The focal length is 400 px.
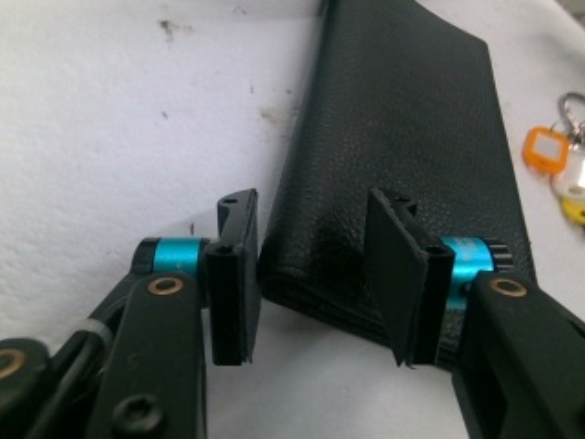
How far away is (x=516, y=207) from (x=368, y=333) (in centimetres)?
10.1

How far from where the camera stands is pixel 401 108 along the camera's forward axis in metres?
0.165

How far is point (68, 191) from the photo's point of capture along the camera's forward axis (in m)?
0.096

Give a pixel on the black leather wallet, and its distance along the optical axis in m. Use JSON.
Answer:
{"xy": [401, 138], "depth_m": 0.153}

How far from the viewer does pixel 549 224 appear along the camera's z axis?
0.654 ft

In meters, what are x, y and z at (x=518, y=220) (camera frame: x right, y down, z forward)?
(0.092, 0.000, 0.165)

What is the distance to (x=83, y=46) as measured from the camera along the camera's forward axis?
0.121 m

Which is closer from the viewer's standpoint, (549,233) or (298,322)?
(298,322)

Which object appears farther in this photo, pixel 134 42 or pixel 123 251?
pixel 134 42

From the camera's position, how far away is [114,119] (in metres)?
0.113

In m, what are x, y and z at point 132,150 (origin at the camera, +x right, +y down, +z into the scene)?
(-0.046, -0.020, 0.111)

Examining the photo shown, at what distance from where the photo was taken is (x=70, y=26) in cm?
12.3

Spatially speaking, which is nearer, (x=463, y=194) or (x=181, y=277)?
(x=181, y=277)

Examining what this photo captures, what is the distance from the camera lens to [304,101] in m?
0.149

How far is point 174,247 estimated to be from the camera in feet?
0.254

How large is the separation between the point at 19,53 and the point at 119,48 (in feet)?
0.098

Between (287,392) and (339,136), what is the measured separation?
80mm

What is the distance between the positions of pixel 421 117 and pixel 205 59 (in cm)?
9.1
